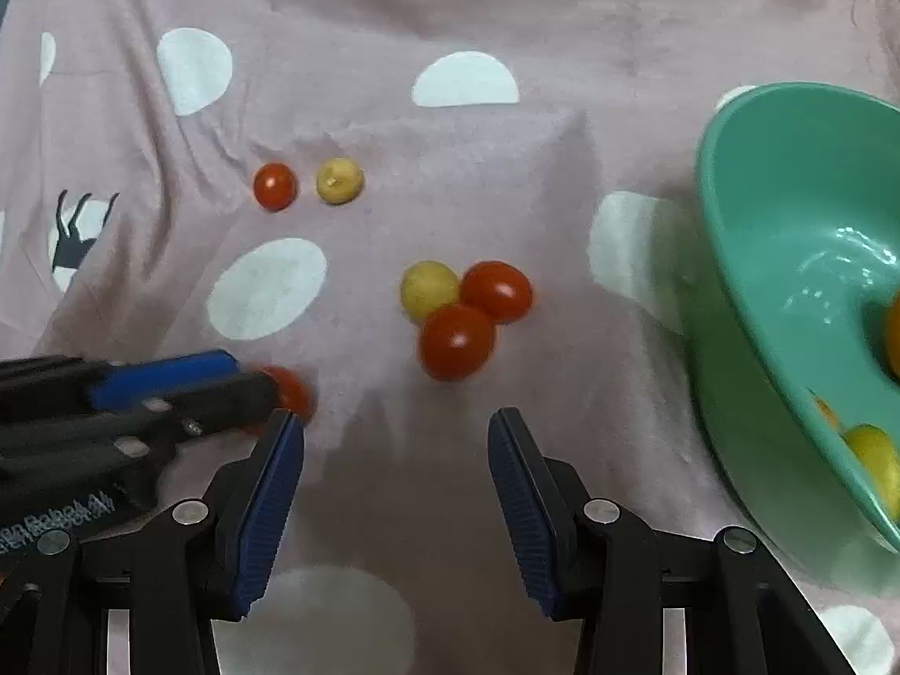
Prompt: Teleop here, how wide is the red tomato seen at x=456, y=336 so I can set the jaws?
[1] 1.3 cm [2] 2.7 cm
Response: 2

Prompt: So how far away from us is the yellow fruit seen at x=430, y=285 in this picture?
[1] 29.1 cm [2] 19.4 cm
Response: 2

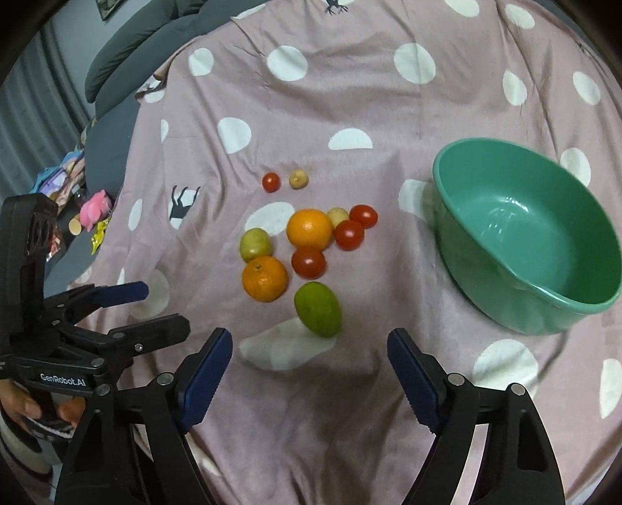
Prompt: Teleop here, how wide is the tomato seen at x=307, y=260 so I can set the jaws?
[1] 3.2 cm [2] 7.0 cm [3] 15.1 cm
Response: 1

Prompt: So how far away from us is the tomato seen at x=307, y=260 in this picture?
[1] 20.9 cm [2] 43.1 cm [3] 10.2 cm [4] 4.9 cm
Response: 1

